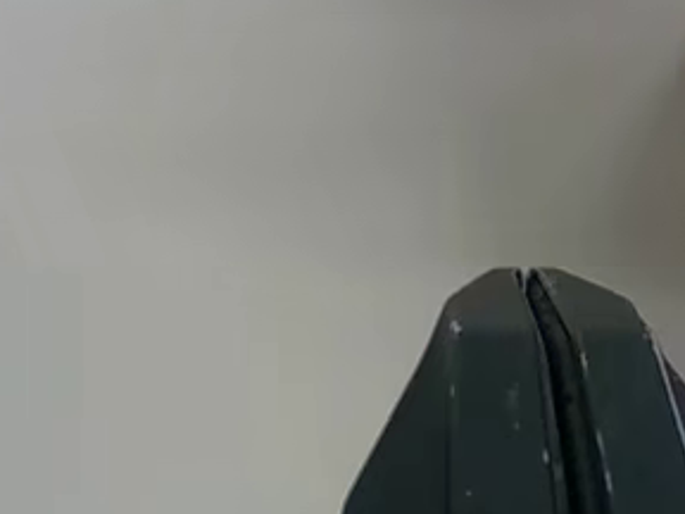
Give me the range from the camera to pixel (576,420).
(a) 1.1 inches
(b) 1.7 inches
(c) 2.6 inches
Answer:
c
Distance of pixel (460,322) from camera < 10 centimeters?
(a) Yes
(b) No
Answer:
a
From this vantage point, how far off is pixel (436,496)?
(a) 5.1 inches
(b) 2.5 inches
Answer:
b
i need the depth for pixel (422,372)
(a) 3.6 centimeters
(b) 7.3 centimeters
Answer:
b
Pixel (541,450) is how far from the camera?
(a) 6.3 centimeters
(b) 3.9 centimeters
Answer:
a
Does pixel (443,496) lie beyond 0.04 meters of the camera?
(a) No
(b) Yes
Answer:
b
